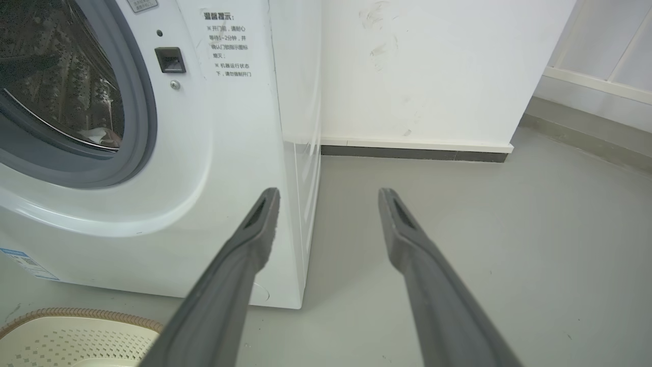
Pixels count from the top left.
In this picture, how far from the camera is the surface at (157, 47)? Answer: 221mm
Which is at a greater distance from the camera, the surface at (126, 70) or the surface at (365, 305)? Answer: The surface at (365, 305)
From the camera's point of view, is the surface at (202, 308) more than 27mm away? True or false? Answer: True
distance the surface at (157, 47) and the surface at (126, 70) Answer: 45mm
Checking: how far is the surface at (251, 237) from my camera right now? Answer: 83mm
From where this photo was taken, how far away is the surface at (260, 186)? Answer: 292mm
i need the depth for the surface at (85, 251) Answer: 422mm
